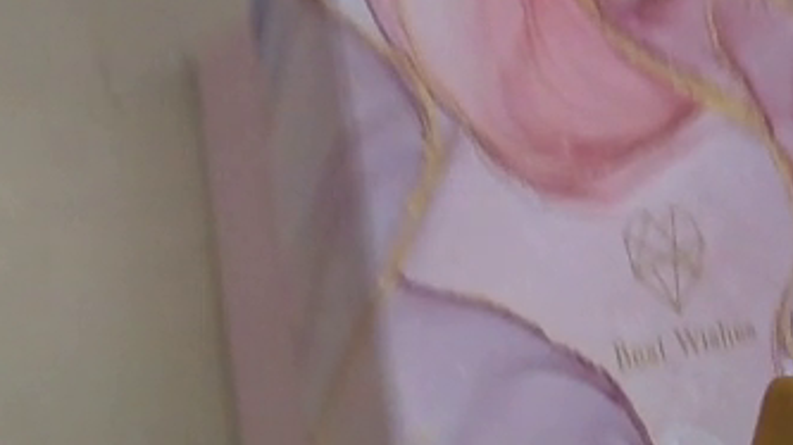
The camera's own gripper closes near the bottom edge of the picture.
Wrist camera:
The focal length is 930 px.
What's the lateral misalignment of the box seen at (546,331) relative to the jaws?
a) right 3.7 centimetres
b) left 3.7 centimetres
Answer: a
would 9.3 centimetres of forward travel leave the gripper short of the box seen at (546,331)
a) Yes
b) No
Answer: b
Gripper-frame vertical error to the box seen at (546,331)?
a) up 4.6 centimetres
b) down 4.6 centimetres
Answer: b
